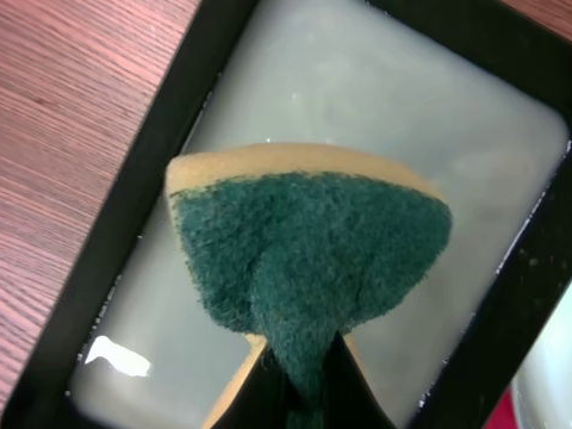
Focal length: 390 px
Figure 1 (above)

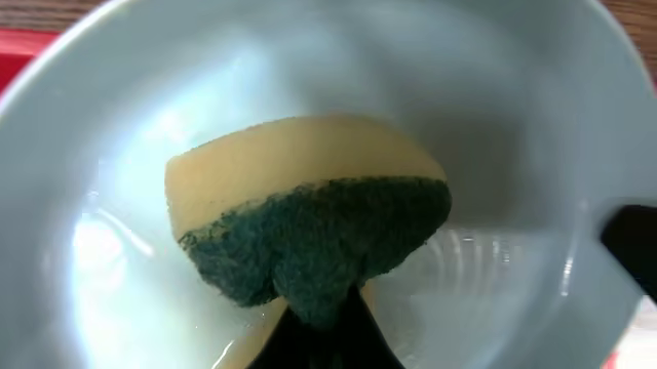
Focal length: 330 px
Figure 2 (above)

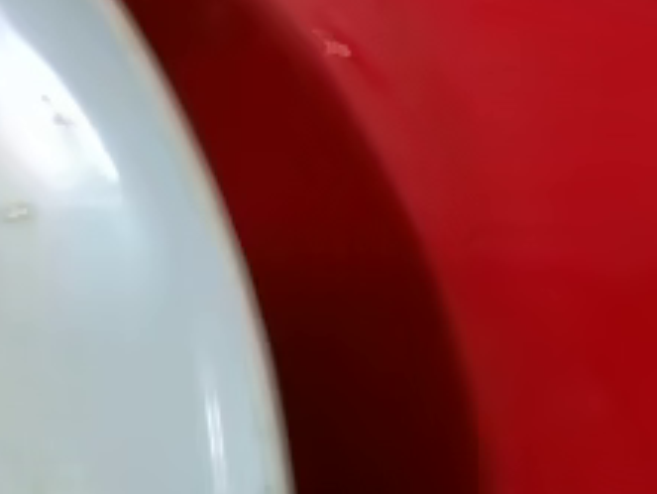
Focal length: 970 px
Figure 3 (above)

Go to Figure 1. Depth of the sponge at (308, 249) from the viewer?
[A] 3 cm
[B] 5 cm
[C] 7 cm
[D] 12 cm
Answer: [C]
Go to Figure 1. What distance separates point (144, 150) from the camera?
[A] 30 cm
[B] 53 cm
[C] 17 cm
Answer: [C]
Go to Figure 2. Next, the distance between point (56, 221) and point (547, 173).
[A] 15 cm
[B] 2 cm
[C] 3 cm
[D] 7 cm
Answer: [A]
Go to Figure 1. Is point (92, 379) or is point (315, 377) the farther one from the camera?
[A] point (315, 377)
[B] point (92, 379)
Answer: [B]
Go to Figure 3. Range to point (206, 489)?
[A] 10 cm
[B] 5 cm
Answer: [A]
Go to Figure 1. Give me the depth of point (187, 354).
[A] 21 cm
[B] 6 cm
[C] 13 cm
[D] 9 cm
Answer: [A]
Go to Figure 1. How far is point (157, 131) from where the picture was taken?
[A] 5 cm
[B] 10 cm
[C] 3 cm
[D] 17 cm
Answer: [D]
